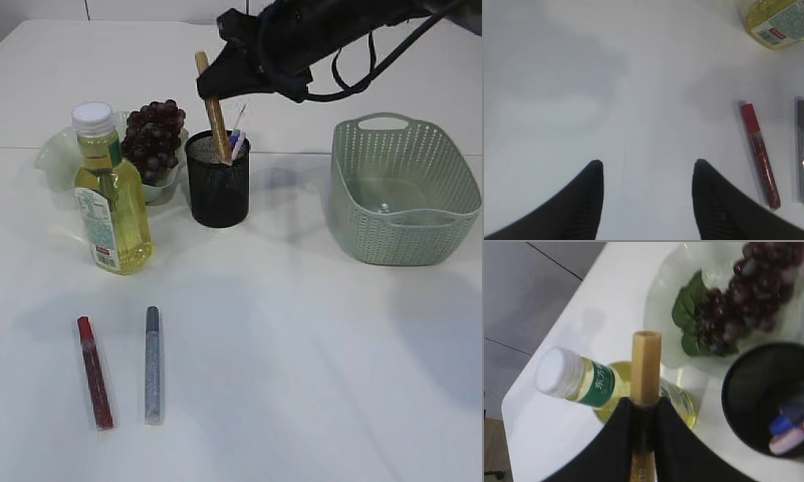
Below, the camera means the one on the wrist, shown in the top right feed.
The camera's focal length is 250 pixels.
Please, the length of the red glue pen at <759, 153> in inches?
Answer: 5.0 inches
